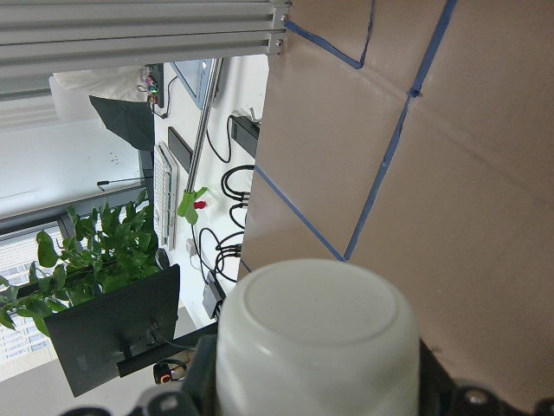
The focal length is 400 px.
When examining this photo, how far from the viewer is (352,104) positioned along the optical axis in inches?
18.24

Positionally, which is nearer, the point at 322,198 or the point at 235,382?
the point at 235,382

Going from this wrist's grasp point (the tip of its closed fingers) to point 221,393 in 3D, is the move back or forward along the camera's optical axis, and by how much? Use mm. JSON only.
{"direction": "back", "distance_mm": 47}

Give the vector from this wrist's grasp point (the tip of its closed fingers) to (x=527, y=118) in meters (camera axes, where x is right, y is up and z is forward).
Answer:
(0.183, 0.128, 0.154)

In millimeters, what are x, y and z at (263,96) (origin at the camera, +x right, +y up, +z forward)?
(-28, 205, 741)

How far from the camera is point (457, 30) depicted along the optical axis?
0.341 m

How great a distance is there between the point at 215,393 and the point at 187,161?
103.4 centimetres

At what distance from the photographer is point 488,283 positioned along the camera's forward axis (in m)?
0.381

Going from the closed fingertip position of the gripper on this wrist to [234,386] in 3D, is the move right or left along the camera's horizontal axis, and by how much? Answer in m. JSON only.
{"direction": "left", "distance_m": 0.023}

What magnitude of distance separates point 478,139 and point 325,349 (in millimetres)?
317

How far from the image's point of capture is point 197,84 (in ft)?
2.901

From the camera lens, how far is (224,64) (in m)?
0.822

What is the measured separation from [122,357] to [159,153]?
0.607 meters

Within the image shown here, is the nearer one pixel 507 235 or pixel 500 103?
pixel 500 103

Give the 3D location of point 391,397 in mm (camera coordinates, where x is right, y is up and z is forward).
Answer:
(28, -47, 100)

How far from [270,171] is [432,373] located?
21.44 inches

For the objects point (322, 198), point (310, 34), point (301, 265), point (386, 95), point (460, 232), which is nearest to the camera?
point (301, 265)

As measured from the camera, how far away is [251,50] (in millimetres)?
501

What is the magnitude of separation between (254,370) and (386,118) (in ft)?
1.233

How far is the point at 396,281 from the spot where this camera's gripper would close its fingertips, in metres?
0.348

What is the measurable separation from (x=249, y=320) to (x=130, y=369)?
1.123 m

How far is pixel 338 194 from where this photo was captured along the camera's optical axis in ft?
1.726

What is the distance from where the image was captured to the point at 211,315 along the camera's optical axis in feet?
4.133

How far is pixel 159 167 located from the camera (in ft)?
4.212

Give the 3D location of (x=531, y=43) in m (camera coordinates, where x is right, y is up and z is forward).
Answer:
(0.188, 0.122, 0.298)

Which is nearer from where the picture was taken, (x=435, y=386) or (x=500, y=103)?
(x=435, y=386)

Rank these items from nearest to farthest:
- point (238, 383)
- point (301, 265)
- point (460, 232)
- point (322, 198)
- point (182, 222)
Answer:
1. point (238, 383)
2. point (301, 265)
3. point (460, 232)
4. point (322, 198)
5. point (182, 222)
